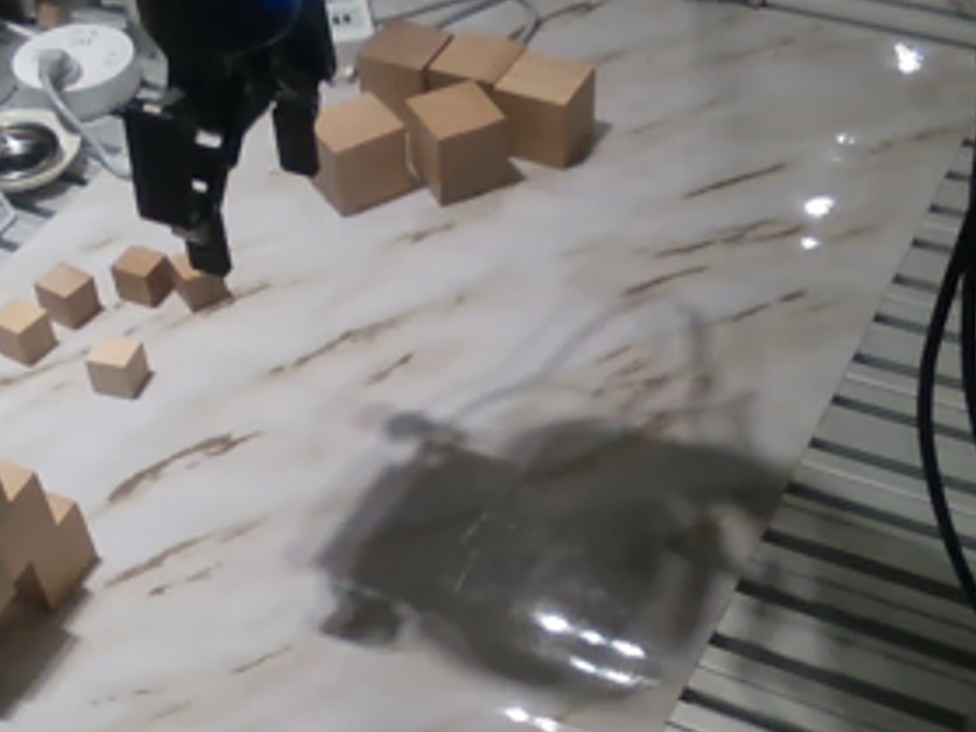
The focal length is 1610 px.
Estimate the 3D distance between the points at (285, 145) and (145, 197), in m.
0.123
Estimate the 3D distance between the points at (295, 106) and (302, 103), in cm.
1.3
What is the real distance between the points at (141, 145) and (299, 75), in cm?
10.5
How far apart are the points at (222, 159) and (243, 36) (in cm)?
6.1
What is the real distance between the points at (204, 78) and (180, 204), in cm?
5.8
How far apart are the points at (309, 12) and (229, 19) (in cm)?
9.6
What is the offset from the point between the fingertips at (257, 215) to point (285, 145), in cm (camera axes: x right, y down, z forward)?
1.3, -4.1, 1.6
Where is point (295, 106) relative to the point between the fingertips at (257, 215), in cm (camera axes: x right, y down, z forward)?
2.1, -5.5, -0.5
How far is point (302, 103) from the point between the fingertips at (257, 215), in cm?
6.2
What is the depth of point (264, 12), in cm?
72.4
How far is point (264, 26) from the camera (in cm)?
72.8
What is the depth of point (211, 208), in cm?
77.4
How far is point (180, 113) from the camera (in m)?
0.728
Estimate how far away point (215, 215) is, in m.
0.783
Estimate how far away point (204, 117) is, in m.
0.754
